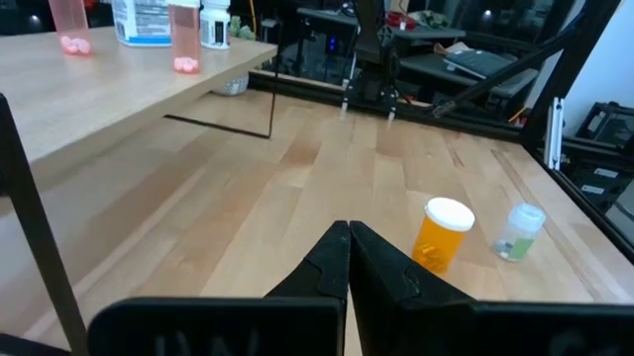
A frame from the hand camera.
**Would the hand remain short of the white cap at pixel (448, 212) following a 9.3 centimetres forward move along its axis?**
Yep.

**Figure out the distance from the fingertips to the pink bottle at pixel (75, 30).**
34 centimetres.

**Left of the end effector or right of it, where's the white cap at pixel (448, 212)?**
Right.

